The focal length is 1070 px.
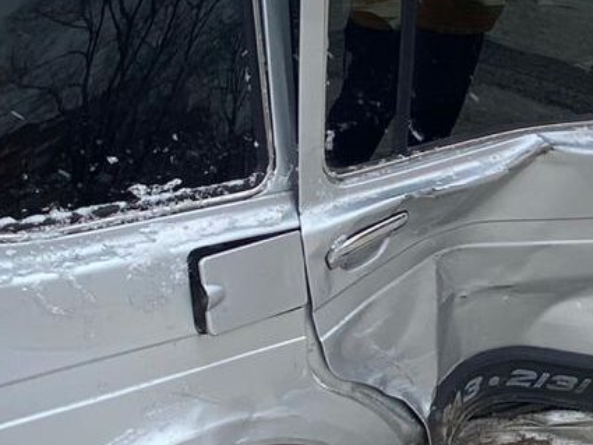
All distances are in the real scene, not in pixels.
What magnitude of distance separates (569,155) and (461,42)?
40 cm

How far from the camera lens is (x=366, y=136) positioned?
2.45m

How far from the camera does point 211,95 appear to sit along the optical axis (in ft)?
7.33

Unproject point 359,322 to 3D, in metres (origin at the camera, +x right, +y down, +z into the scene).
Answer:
(0.14, 0.23, 2.40)

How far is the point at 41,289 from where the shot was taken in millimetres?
1950

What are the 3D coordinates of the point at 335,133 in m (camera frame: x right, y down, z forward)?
(0.09, -0.20, 2.38)

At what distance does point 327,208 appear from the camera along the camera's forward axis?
2321 millimetres

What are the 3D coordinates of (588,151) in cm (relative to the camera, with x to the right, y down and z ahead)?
(74, -18, 267)

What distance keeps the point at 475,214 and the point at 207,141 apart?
28.3 inches

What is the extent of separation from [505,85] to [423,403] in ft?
2.68

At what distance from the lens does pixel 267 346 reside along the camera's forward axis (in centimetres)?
222

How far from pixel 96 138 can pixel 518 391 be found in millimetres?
1324

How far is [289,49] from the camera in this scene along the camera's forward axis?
90.7 inches

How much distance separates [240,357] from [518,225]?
2.79 ft

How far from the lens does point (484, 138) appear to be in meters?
2.63

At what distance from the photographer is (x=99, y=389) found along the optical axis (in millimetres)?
1996

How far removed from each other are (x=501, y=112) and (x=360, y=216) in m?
0.55

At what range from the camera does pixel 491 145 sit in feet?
8.61

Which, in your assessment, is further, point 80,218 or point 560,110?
point 560,110

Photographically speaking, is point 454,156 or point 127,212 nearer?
point 127,212
